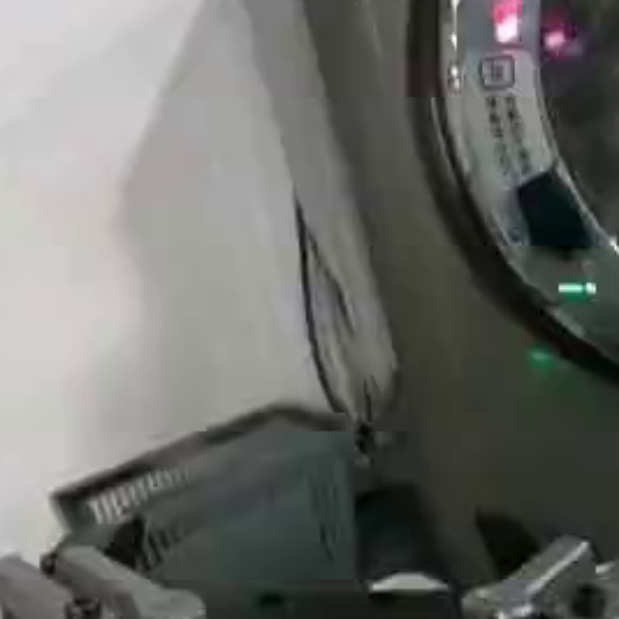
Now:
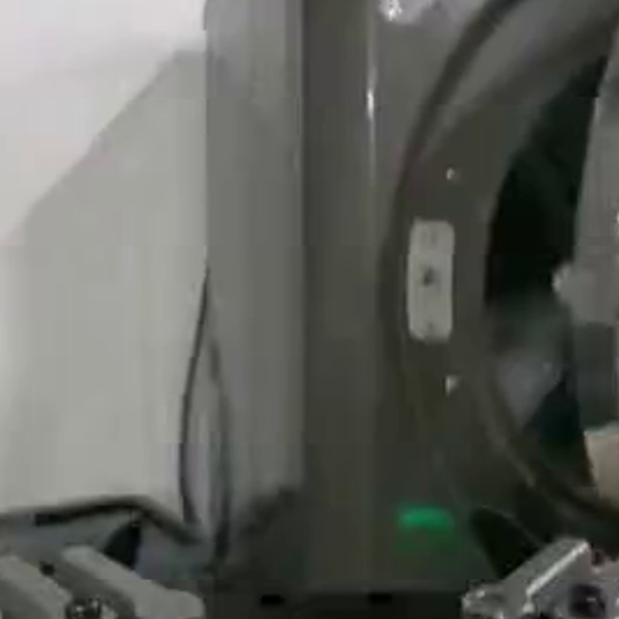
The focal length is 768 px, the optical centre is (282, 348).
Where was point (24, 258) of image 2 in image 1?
[129, 216]
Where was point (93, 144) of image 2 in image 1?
[158, 94]
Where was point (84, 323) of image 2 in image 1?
[197, 258]
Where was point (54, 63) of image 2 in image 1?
[102, 30]
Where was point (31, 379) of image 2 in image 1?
[166, 320]
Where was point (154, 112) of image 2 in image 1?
[203, 45]
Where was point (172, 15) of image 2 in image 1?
out of view
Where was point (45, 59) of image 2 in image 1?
[93, 29]
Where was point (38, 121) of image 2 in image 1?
[104, 89]
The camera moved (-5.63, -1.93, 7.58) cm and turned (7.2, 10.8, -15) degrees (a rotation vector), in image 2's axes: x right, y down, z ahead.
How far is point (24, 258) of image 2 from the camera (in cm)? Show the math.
Same point in image 1: (129, 216)
Lens distortion: small
Corrected for the turn = (129, 216) rotated by (-7.2, -10.8, 15) degrees = (6, 253)
Shift in x = 6 - 24 = -18 px
Pixels from centre = 6 - 282 = -276 px
Depth = (focal length * move right - pixels from centre * move ahead) / shift = (768 * (-5.63) - (-276) * 7.58) / (-18) = (-4323.84 - (-2092.08)) / (-18) = -2231.76 / (-18) = 124.0 cm
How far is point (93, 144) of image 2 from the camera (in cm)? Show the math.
Same point in image 1: (158, 94)
Lens distortion: small
Corrected for the turn = (158, 94) rotated by (-7.2, -10.8, 15) degrees = (71, 146)
Shift in x = 71 - 93 = -22 px
Pixels from centre = 71 - 282 = -211 px
Depth = (focal length * move right - pixels from centre * move ahead) / shift = (768 * (-5.63) - (-211) * 7.58) / (-22) = (-4323.84 - (-1599.38)) / (-22) = -2724.46 / (-22) = 123.8 cm
